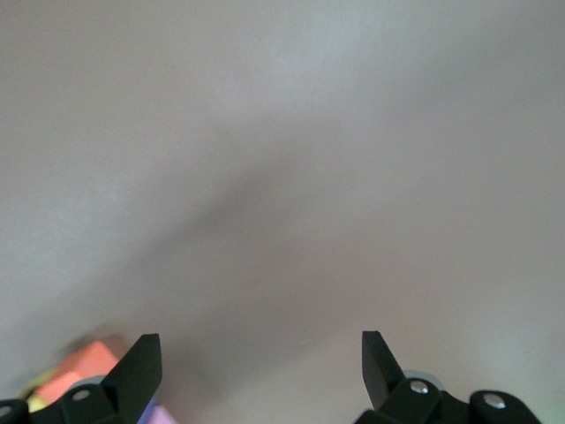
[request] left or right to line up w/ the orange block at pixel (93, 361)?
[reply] left
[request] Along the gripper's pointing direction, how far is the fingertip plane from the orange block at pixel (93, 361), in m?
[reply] 0.263
